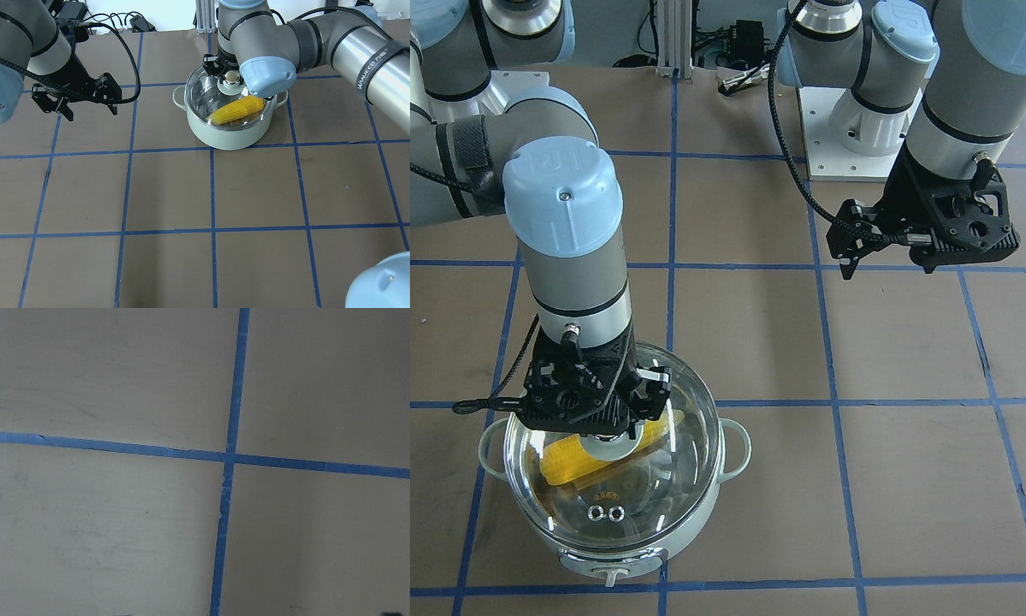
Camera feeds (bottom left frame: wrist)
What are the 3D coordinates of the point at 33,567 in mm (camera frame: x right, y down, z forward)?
(-180, 110, 426)

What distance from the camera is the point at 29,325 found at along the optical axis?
15.80 inches

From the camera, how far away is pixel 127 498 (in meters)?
0.41

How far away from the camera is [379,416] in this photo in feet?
1.31

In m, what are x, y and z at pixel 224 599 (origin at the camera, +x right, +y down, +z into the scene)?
(0.021, 0.146, 0.423)

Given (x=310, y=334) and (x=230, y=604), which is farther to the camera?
(x=230, y=604)

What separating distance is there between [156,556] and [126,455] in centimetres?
11.0

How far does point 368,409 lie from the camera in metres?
0.40

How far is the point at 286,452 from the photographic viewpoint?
40.5 centimetres

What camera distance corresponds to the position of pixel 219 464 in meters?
0.41

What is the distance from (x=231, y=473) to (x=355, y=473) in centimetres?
12.6

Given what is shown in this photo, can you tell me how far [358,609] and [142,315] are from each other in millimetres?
373

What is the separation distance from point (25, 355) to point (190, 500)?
214 mm

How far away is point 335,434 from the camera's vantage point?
0.40m

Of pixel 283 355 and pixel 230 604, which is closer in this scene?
pixel 283 355

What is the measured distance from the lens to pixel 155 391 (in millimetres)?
404

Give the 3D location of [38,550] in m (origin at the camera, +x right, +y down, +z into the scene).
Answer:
(-0.173, 0.093, 0.424)

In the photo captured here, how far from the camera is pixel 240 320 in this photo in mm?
394

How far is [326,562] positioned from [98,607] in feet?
0.81

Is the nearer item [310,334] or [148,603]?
[310,334]

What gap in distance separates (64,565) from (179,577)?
0.396 feet
